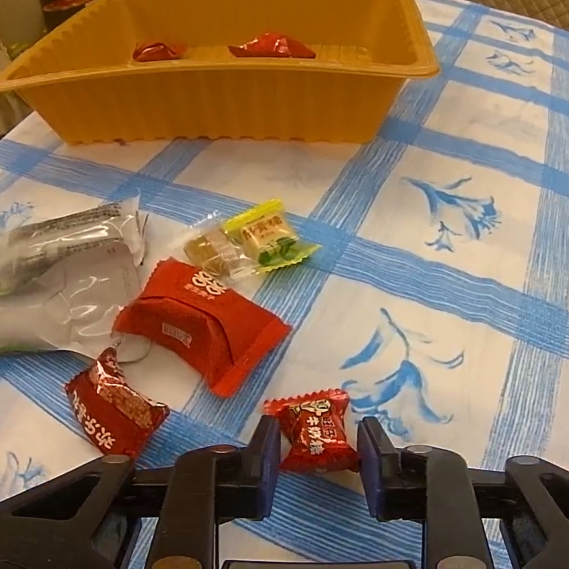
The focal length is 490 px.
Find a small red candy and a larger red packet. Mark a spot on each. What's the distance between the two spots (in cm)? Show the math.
Small red candy: at (271, 45), depth ≈ 31.4 cm
Larger red packet: at (184, 309), depth ≈ 17.8 cm
Difference across the image ≈ 19.2 cm
Depth difference = 31.4 - 17.8 = 13.6 cm
Total distance = √(difference across the image² + depth difference²) = √(19.2² + 13.6²) = 23.5 cm
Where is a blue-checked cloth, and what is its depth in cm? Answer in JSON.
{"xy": [566, 259], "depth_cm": 23.3}
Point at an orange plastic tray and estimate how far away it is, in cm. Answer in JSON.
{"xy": [79, 77], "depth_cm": 22.4}
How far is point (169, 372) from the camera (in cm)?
19.0
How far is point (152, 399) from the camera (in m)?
0.183
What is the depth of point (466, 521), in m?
0.068
